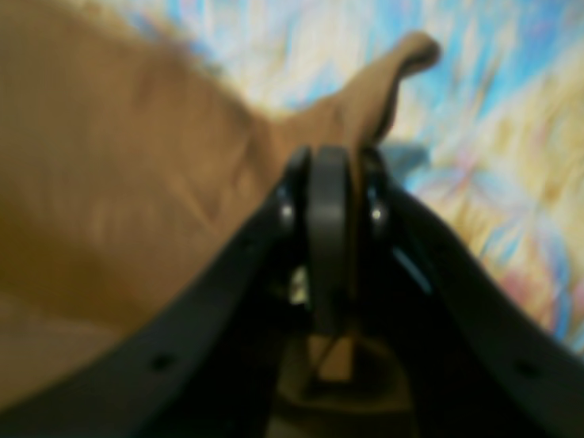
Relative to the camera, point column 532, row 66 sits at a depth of 22.4cm.
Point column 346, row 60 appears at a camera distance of 22.2cm.
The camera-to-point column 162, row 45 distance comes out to 22.2cm.
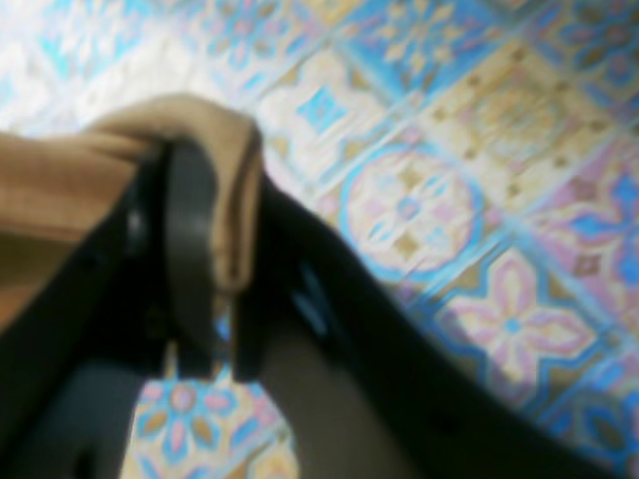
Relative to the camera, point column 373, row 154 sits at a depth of 39.0cm.
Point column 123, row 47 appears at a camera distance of 40.9cm.
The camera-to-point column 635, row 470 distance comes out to 33.8cm.
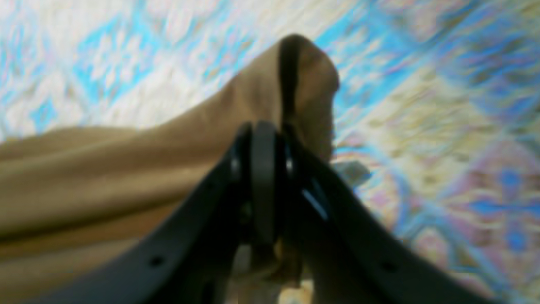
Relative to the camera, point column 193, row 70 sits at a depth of 28.0cm.
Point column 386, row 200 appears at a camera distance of 22.9cm.
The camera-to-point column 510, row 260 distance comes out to 20.8cm.
